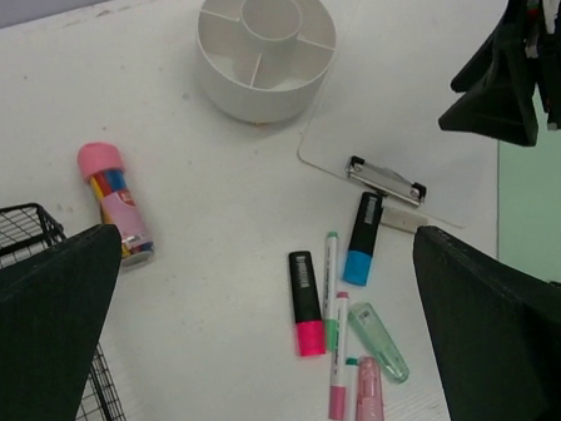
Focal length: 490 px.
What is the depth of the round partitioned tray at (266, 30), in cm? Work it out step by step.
True size ≈ 14.1 cm
Edge pixels: (199, 49), (334, 49)
Size in pixels = 334 - 199 = 135 px
Depth = focal length × true size / size in pixels = 490 × 14.1 / 135 = 51.2 cm
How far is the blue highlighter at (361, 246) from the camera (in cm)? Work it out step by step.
True size ≈ 10.5 cm
Edge pixels: (353, 285), (373, 193)
Size in pixels = √((373 - 353)² + (285 - 193)²) = 94 px
Depth = focal length × true size / size in pixels = 490 × 10.5 / 94 = 54.7 cm
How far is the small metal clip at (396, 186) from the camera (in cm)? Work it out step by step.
True size ≈ 9.5 cm
Edge pixels: (349, 164), (423, 199)
Size in pixels = √((423 - 349)² + (199 - 164)²) = 82 px
Depth = focal length × true size / size in pixels = 490 × 9.5 / 82 = 56.8 cm
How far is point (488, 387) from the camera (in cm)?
9.6
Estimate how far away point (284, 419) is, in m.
0.46
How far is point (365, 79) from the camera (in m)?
0.62
